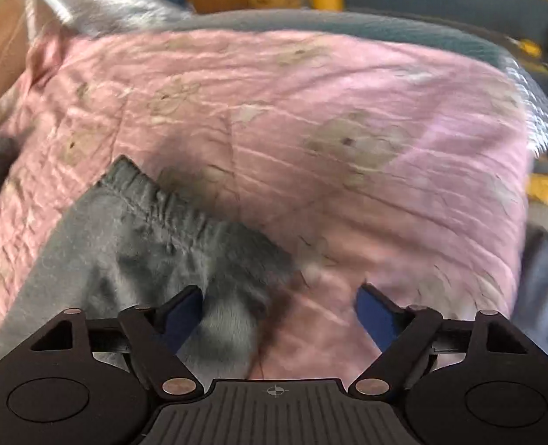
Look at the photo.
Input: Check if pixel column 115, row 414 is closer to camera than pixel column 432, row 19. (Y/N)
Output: Y
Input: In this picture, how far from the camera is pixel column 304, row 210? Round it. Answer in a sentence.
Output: Pixel column 304, row 210 sits about 19 cm away.
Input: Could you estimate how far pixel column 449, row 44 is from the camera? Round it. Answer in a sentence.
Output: Its depth is about 26 cm.
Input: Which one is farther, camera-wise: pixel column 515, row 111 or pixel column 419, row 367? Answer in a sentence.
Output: I'd go with pixel column 515, row 111.
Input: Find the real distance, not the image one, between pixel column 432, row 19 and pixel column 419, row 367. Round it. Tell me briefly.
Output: Around 122 cm.
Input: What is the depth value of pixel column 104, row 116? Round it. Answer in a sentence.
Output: That's 32 cm.
